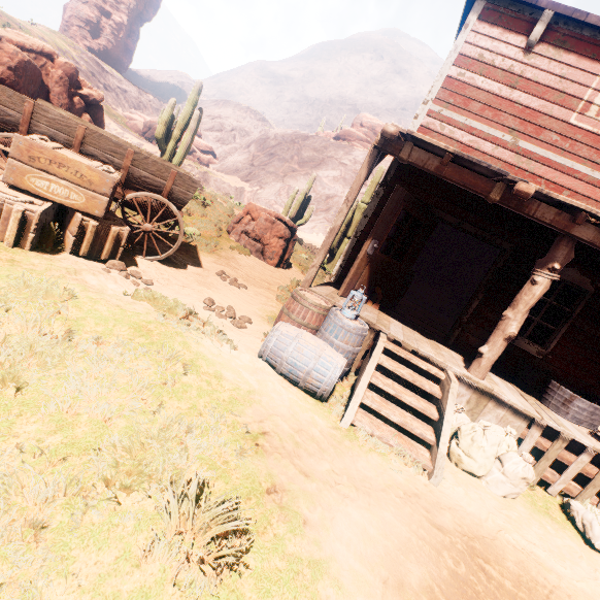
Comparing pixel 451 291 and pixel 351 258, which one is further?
pixel 451 291

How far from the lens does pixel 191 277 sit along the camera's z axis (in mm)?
5916

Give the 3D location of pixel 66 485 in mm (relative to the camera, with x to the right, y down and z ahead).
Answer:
(-1448, 1146, 2067)

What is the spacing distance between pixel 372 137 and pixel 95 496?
5189cm

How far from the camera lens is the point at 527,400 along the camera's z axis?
546 cm

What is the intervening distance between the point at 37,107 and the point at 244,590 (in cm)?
602

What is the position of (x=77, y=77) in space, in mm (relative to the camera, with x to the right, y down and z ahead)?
(-7856, -7869, 11596)

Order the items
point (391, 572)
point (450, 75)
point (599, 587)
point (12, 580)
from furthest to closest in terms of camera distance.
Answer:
point (450, 75) > point (599, 587) > point (391, 572) > point (12, 580)

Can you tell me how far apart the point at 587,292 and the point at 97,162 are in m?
8.56

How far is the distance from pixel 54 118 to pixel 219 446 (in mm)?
5056

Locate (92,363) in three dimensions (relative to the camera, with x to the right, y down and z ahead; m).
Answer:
(-1.80, 0.55, 2.87)

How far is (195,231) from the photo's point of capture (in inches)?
341

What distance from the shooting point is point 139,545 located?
76.5 inches

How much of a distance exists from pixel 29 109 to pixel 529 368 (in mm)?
9001

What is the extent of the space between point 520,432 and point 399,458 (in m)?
2.55

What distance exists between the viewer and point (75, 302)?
341 cm

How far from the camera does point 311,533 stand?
2.43 m

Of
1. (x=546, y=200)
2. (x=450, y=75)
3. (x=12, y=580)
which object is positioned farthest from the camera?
(x=450, y=75)

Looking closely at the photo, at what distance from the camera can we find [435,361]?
5275 mm

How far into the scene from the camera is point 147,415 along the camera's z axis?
269 cm

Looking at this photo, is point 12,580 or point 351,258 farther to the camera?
point 351,258

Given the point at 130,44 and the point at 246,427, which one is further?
the point at 130,44

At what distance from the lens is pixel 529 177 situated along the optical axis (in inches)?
245
